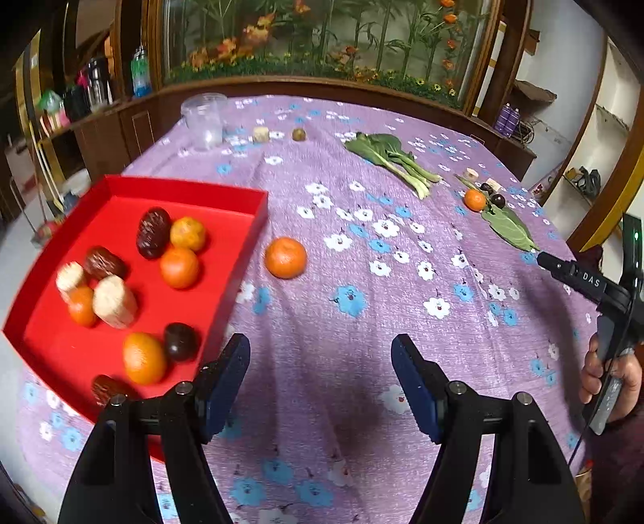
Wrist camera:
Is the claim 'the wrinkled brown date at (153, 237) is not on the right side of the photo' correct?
Yes.
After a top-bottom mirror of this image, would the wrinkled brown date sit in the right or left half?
Left.
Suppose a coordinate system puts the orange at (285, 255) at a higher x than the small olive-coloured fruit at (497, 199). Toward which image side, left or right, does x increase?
Left.
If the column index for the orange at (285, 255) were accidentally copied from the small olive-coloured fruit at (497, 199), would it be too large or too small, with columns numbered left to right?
Too large.
